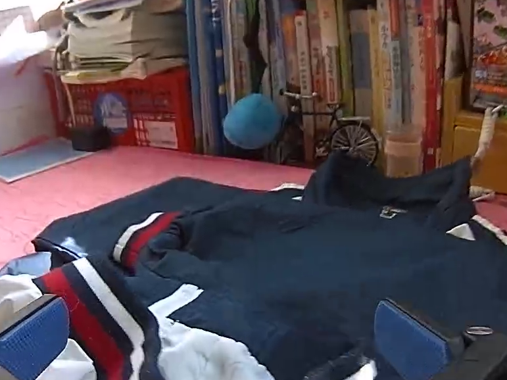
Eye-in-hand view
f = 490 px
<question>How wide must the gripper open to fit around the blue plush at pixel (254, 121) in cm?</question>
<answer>7.8 centimetres</answer>
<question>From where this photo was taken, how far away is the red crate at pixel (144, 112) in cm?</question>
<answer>79.8 centimetres</answer>
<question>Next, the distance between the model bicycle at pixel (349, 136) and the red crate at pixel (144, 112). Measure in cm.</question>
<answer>34.2 centimetres</answer>
